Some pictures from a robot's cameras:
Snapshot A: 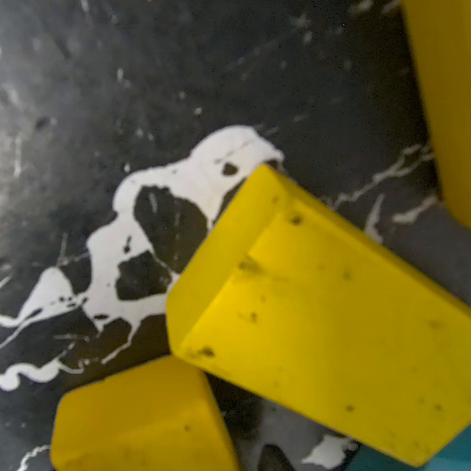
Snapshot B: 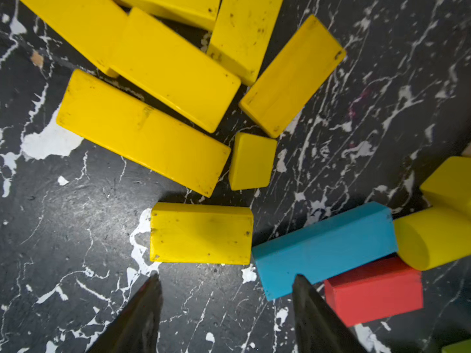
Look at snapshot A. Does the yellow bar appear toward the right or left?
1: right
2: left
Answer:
1: right
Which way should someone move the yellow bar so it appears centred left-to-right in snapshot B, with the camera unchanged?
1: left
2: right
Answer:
2: right
